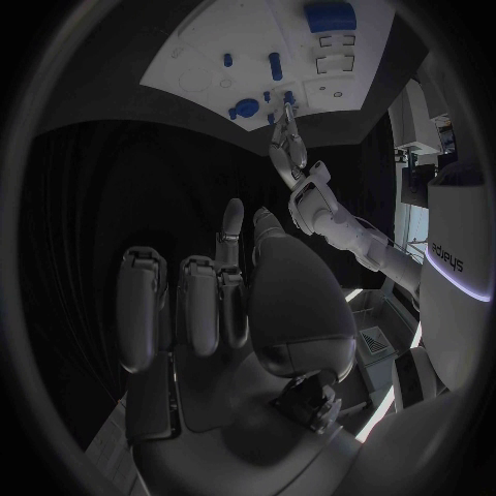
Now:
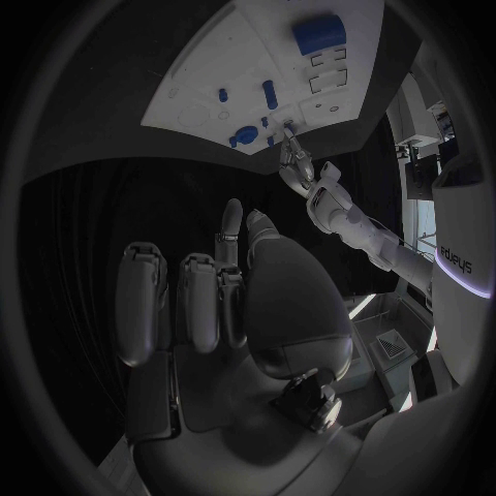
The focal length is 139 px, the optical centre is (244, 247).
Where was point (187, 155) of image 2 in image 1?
[184, 123]
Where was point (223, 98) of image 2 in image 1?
[228, 64]
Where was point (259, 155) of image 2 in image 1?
[258, 132]
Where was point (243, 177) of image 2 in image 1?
[239, 154]
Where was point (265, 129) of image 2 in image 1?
[266, 104]
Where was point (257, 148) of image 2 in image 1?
[257, 124]
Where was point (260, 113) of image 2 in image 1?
[264, 86]
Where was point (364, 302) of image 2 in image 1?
[350, 295]
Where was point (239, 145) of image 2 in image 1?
[238, 118]
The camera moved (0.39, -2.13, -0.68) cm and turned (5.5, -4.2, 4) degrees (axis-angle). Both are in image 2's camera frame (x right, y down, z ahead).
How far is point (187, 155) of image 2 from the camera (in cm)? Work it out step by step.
Match in image 1: (184, 123)
Lens distortion: too large to triangulate
Estimated depth ≈ 36.6 cm
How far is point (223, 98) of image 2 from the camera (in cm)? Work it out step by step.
Match in image 1: (228, 64)
Lens distortion: too large to triangulate
Estimated depth ≈ 16.3 cm
